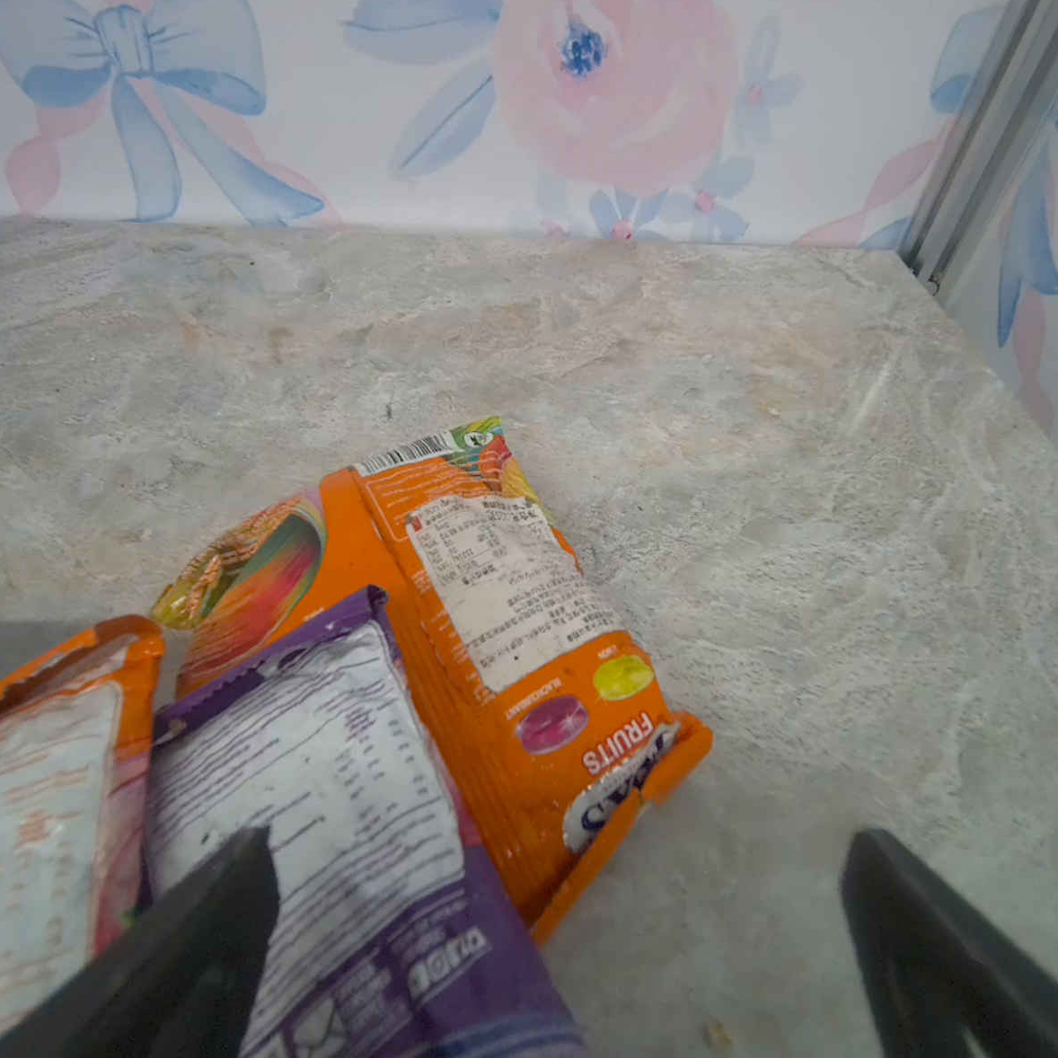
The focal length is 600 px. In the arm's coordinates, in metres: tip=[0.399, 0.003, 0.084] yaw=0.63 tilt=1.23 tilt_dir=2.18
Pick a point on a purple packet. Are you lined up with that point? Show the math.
Purple packet: pixel (402, 955)
Where the gripper would land, going straight down: (541, 944)
Gap right in the picture: about -0.024 m
Gap up in the picture: about -0.007 m
Picture right, in the arm's axes = (cos(yaw), sin(yaw)) = (cos(0.63), sin(0.63)) = (0.808, 0.589)
Picture up, in the arm's axes = (-sin(yaw), cos(yaw)) = (-0.589, 0.808)
Move = gap right * picture right + gap up * picture up = -0.024 * (0.808, 0.589) + (-0.007) * (-0.589, 0.808) = (-0.015, -0.020) m
Goal = tip + move = (0.399, 0.003) + (-0.015, -0.020) = (0.384, -0.017) m
Distance to move = sqrt((-0.015)^2 + (-0.020)^2) = 0.025 m
Lined up (within 0.02 m)? 0.025 >= 0.02, so no
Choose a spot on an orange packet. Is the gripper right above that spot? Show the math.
Orange packet: pixel (558, 730)
Where the gripper would land, going straight down: (541, 944)
Gap right in the picture: about 0.003 m
Gap up in the picture: about 0.041 m
Picture right, in the arm's axes = (cos(yaw), sin(yaw)) = (cos(0.63), sin(0.63)) = (0.808, 0.589)
Picture up, in the arm's axes = (-sin(yaw), cos(yaw)) = (-0.589, 0.808)
Move = gap right * picture right + gap up * picture up = 0.003 * (0.808, 0.589) + 0.041 * (-0.589, 0.808) = (-0.022, 0.035) m
Goal = tip + move = (0.399, 0.003) + (-0.022, 0.035) = (0.377, 0.038) m
Distance to move = sqrt((-0.022)^2 + 0.035^2) = 0.041 m
Lined up (within 0.02 m)? 0.041 >= 0.02, so no
